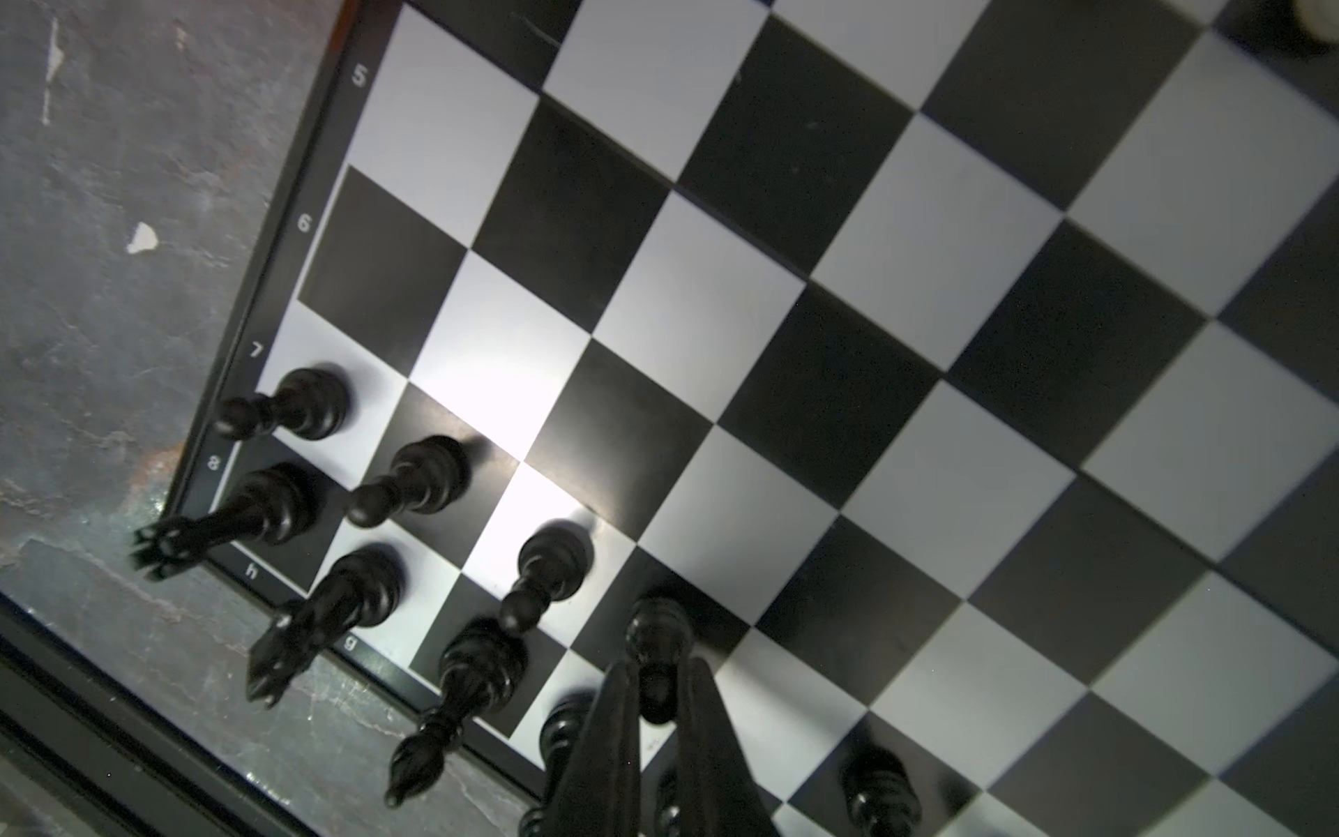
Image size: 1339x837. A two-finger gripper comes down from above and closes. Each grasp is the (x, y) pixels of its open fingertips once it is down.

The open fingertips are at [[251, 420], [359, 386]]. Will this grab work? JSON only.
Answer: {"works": true}

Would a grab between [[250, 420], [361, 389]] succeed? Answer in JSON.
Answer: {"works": true}

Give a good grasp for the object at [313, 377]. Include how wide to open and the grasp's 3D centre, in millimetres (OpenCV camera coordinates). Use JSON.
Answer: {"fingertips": [[280, 455], [326, 364]], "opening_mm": 25, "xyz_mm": [-79, -1, 106]}

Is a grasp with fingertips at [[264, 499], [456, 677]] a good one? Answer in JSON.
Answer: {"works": false, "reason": "blocked"}

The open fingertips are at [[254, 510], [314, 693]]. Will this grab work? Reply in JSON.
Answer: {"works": false, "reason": "slips"}

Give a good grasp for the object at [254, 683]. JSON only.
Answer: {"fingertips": [[326, 500], [378, 690]]}

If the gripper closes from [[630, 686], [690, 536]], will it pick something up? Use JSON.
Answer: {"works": false, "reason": "misses"}

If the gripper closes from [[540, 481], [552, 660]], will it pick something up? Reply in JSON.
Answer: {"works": true}

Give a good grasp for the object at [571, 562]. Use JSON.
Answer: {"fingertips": [[498, 517], [603, 617]]}

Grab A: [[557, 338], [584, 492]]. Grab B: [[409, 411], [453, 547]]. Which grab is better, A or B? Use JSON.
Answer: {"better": "B", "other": "misses"}

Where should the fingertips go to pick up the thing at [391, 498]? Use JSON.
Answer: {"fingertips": [[356, 476], [491, 467]]}

